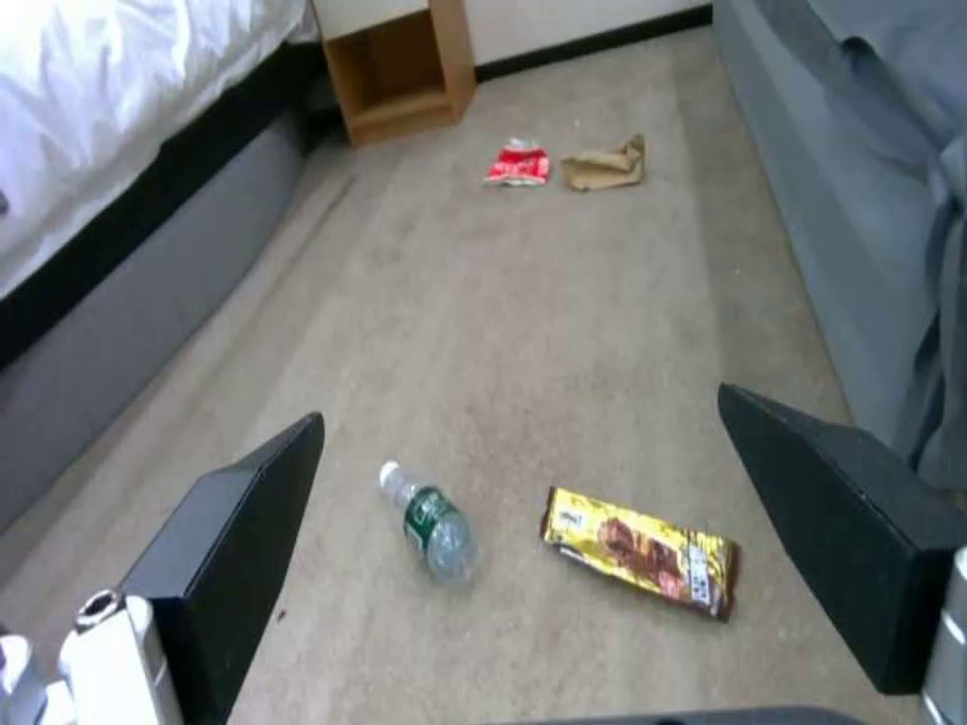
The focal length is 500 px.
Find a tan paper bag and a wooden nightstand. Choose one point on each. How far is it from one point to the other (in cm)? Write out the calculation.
Tan paper bag: at (605, 165), depth ≈ 108.4 cm
Wooden nightstand: at (401, 71), depth ≈ 187.8 cm
Difference across the image ≈ 76.2 cm
Depth difference = 187.8 - 108.4 = 79.4 cm
Straight-line distance = √(difference across the image² + depth difference²) = √(76.2² + 79.4²) = 110.0 cm
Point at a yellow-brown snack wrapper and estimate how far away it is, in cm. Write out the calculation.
Position in the image: (641, 551)
Edges: (541, 523), (733, 581)
Size in pixels = √((733 - 541)² + (581 - 523)²) = 201 px
Actual size ≈ 20.1 cm
Distance from the camera = focal length × actual size / size in pixels = 500 × 20.1 / 201 = 50.0 cm
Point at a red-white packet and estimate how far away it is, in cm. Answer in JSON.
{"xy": [518, 165], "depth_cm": 122.7}
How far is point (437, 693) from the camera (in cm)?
50.2
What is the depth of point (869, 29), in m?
0.453
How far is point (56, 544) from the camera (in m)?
0.801
